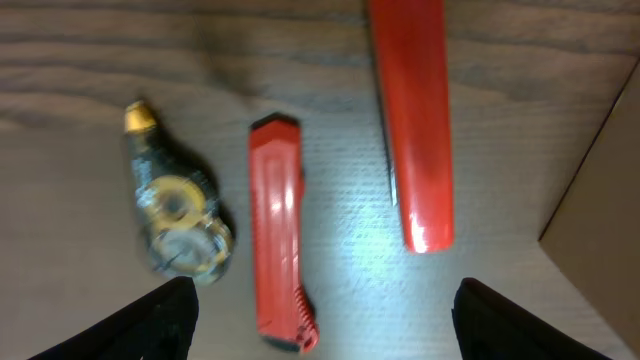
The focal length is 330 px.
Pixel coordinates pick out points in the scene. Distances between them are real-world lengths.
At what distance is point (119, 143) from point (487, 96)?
0.558 ft

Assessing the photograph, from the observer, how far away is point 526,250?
18.3 centimetres

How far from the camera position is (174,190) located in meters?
0.151

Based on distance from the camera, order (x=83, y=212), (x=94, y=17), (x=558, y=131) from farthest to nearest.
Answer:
(x=83, y=212) > (x=558, y=131) > (x=94, y=17)

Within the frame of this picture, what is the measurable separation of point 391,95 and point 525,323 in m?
0.075

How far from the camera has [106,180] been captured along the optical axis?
0.162 metres

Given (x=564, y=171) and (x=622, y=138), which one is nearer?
(x=622, y=138)

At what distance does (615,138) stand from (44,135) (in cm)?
26.0

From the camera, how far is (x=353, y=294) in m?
0.200

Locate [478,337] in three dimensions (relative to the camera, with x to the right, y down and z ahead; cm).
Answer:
(3.9, 3.9, 8.1)

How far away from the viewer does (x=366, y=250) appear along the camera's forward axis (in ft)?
0.603

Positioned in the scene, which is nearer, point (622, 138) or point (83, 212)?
point (622, 138)

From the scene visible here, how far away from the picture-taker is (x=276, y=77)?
138mm

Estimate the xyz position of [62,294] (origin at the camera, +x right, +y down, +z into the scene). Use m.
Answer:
(-0.162, 0.071, 0.201)

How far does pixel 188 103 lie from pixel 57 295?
6.34 inches

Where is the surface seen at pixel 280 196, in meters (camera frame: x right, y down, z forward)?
(-0.019, 0.007, 0.153)

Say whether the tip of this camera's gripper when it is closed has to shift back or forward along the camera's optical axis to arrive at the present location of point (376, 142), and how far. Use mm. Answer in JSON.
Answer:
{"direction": "forward", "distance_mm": 57}

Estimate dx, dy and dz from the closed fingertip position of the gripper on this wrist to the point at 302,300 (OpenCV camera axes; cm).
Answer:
(-1.0, 3.6, 9.4)

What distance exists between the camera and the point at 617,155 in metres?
0.141

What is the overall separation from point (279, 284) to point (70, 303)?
141mm

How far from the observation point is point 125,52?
0.439ft

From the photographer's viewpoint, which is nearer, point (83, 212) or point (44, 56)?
point (44, 56)

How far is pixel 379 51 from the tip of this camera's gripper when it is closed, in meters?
0.080

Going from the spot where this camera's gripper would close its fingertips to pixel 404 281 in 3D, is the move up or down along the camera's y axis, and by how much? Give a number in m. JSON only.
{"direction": "down", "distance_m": 0.027}

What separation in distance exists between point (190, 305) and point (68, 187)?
119 millimetres

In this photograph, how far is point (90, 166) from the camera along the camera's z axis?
158 millimetres

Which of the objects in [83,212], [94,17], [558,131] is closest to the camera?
[94,17]
